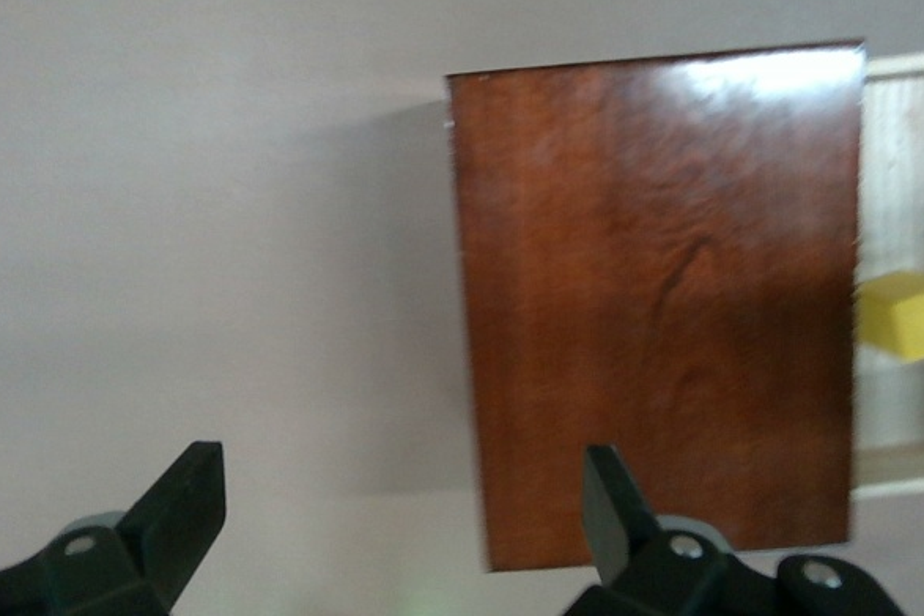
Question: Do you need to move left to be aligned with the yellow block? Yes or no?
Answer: No

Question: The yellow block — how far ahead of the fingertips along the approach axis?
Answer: 0.276 meters

